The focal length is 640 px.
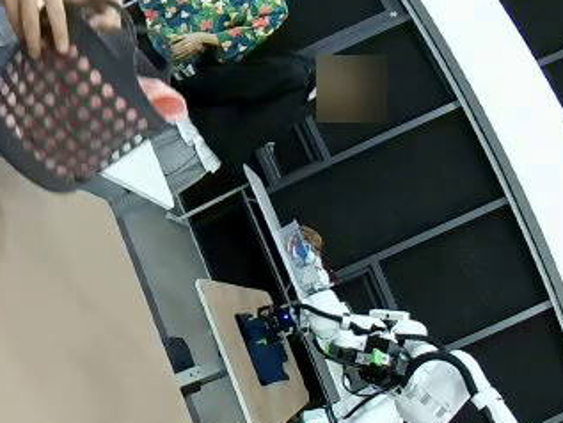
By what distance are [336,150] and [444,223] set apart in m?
1.016

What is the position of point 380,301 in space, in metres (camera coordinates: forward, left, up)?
(4.802, -0.758, -0.661)

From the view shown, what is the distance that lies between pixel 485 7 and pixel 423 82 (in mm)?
786

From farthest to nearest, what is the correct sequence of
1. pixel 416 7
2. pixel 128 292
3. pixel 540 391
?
pixel 416 7 > pixel 540 391 > pixel 128 292

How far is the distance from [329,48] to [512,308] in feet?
8.077

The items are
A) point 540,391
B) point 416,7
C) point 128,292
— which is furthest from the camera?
point 416,7

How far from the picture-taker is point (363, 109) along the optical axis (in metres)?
5.050

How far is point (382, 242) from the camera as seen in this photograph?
16.095 ft

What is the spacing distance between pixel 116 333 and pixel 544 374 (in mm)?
4195

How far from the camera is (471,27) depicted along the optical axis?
15.375 feet

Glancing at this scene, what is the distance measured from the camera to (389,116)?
197.87 inches

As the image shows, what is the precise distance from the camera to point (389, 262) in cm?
486.8

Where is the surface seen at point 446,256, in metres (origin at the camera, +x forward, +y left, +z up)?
(4.784, -1.256, -0.321)

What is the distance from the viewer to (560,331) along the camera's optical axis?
449.4 centimetres

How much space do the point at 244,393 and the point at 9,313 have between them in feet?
4.361

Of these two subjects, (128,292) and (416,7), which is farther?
(416,7)

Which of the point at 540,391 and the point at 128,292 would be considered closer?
the point at 128,292

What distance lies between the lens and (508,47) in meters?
4.603

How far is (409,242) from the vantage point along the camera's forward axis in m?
4.833

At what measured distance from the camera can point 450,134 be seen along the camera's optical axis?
16.106 feet

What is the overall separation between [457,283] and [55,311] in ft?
13.731

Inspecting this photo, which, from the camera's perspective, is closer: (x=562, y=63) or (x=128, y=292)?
(x=128, y=292)

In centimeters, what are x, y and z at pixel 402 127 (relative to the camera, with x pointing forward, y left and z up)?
(499.3, -95.2, 66.7)
